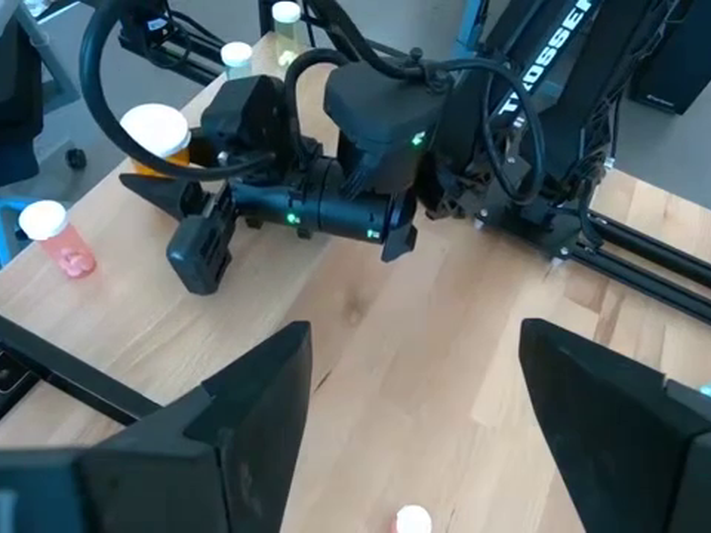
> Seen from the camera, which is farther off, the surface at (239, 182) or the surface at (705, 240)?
the surface at (705, 240)
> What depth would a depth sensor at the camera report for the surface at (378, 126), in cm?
26.8 cm
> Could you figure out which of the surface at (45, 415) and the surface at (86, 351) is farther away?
the surface at (45, 415)
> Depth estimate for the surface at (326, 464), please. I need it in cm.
44.1 cm
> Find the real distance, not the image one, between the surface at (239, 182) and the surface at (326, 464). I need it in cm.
26.7 cm
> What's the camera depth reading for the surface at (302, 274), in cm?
37.8 cm
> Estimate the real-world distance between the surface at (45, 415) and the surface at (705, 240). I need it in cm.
79.5 cm
